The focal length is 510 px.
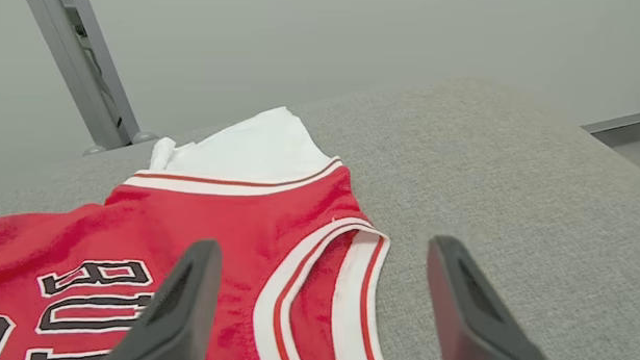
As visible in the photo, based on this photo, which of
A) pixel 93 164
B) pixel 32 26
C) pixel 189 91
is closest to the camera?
pixel 93 164

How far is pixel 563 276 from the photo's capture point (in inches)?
10.36

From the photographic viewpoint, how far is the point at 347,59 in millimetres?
768

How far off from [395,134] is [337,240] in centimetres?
14.1

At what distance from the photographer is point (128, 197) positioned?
0.344 m

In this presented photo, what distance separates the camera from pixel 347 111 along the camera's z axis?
0.460 metres

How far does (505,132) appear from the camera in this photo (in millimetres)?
400

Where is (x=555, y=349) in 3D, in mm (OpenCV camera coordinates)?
(107, 77, 228)

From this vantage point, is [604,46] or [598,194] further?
[604,46]

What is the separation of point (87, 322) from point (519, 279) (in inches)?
8.68

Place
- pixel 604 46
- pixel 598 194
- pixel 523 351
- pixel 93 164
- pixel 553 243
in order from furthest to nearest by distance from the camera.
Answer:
pixel 604 46 > pixel 93 164 > pixel 598 194 > pixel 553 243 > pixel 523 351

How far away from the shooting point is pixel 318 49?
29.54 inches

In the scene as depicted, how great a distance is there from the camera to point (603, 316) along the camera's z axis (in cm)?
24.1

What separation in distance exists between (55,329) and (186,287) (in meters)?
0.196

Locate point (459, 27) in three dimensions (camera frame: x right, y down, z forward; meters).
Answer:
(0.207, -0.227, 0.776)

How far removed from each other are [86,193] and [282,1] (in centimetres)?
42.2

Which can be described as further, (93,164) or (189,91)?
(189,91)

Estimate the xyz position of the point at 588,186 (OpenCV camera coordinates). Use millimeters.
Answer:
(173, 4, 331)

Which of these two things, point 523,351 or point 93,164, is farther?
point 93,164

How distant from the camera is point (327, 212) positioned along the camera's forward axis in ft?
1.022

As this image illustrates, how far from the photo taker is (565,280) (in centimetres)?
26.2

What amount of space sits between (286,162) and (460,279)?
272 mm

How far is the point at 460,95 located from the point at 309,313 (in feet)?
0.964
